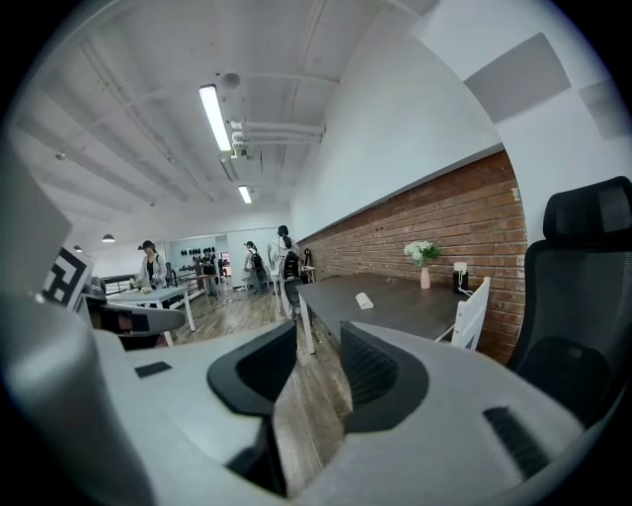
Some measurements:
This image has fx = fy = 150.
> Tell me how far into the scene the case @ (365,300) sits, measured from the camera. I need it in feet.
About 2.3 ft.
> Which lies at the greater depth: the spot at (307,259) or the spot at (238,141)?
The spot at (307,259).
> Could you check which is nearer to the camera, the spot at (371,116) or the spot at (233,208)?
The spot at (371,116).
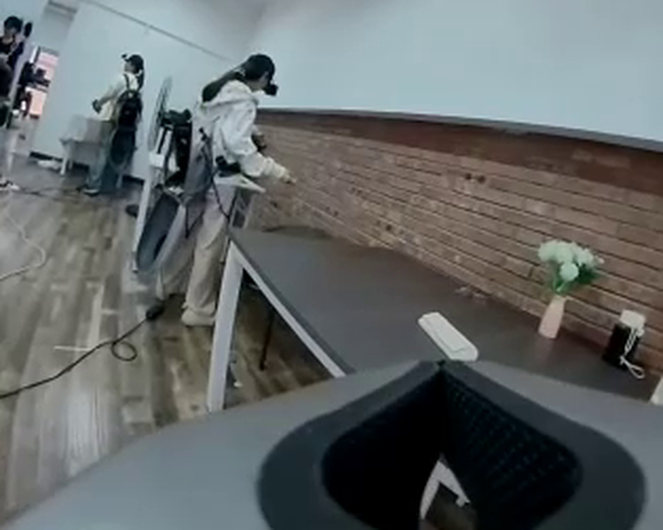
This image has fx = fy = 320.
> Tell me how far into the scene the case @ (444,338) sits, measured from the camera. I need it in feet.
About 2.1 ft.
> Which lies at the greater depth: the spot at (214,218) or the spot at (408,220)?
The spot at (214,218).
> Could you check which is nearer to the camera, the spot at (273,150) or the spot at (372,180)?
The spot at (372,180).
